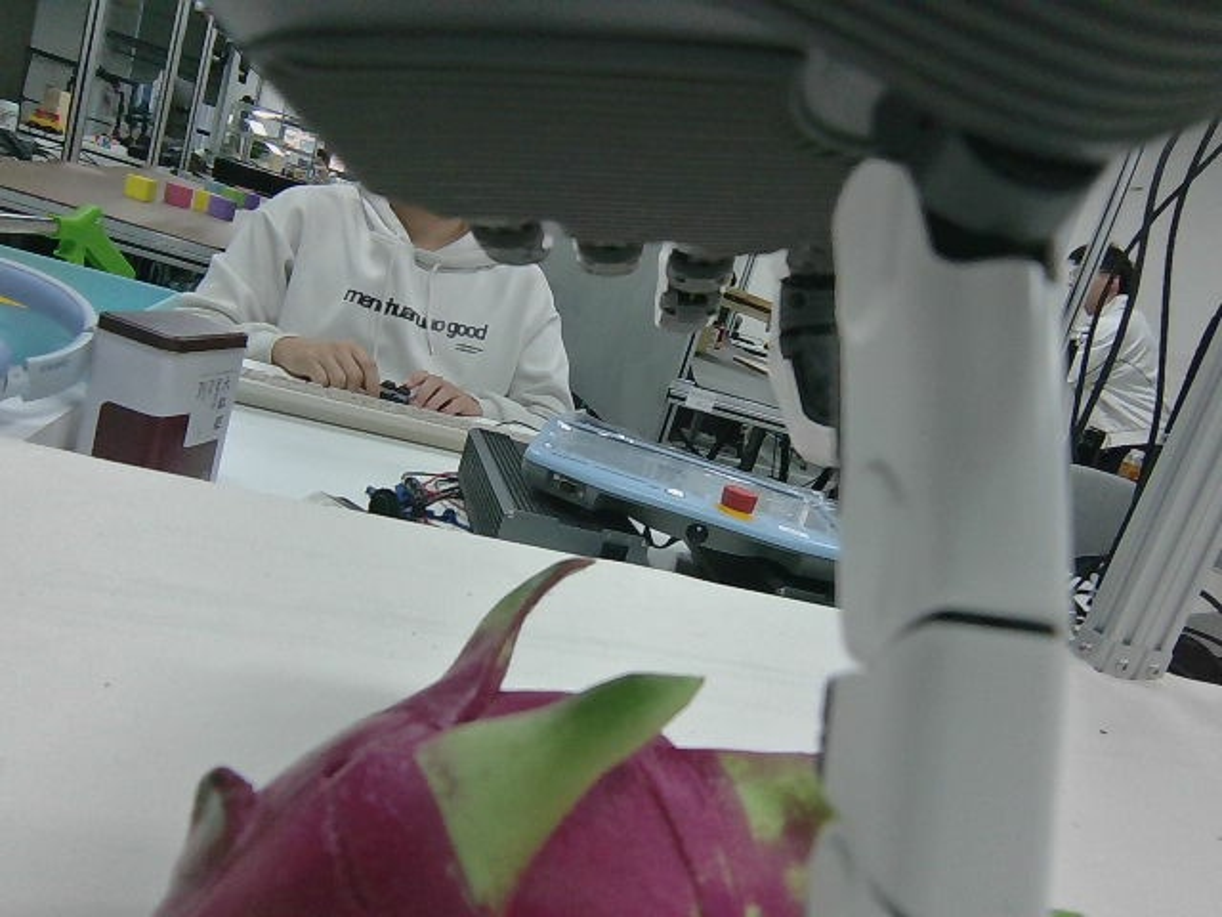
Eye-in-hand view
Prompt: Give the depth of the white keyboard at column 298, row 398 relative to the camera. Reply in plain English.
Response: The z-distance from the camera to the white keyboard at column 298, row 398 is 95.3 centimetres.

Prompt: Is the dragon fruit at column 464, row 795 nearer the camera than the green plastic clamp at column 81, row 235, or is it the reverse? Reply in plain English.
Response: Of the dragon fruit at column 464, row 795 and the green plastic clamp at column 81, row 235, the one in front from the camera's view is the dragon fruit.

